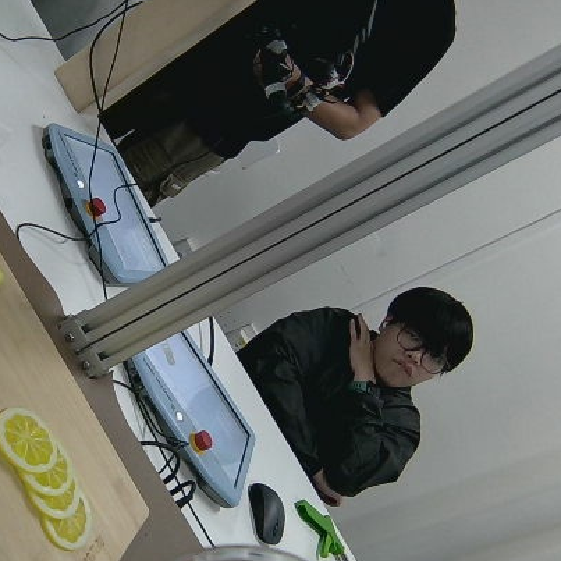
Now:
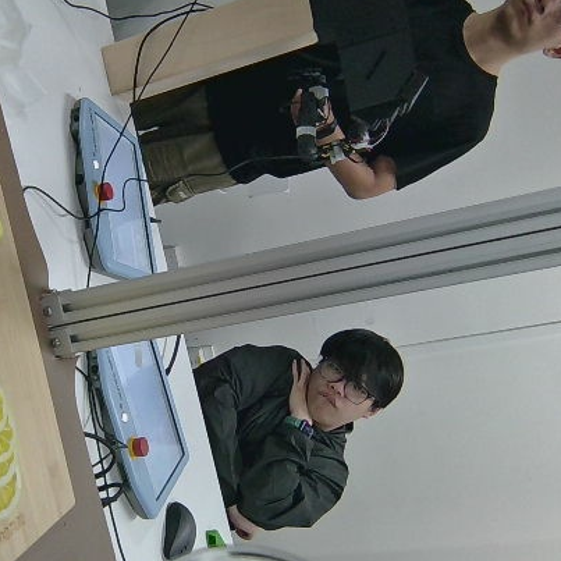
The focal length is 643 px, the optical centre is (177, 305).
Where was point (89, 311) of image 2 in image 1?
[109, 324]
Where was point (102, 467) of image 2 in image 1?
[170, 469]
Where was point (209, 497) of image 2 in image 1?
[289, 472]
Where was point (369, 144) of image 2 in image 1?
[340, 80]
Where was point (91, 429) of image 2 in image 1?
[149, 437]
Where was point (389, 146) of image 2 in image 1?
[358, 77]
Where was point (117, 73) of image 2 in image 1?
[76, 90]
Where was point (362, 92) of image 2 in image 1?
[318, 32]
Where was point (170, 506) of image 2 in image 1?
[250, 488]
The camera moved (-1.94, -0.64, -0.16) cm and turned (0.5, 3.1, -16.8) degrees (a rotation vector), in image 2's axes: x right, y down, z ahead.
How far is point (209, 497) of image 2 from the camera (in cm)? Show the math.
In image 1: (289, 472)
Lens distortion: small
With the camera's turn undone = (289, 472) rotated by (-0.5, -3.1, 16.8) degrees = (201, 497)
Disparity in x = 201 − 209 = -8 px, too small to triangulate
Depth by eye ≈ 132.8 cm
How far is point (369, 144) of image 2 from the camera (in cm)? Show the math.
In image 1: (340, 80)
Lens distortion: small
With the camera's turn undone = (340, 80) rotated by (-0.5, -3.1, 16.8) degrees = (359, 140)
Disparity in x = 359 − 369 = -10 px
Pixels from centre = 359 − 177 = 182 px
Depth = (focal length × move right − pixels from centre × move ahead) ÷ disparity = (643 × (-1.94) − 182 × (-0.16)) ÷ (-10) = (-1247.42 − (-29.12)) ÷ (-10) = -1218.3 ÷ (-10) = 121.8 cm
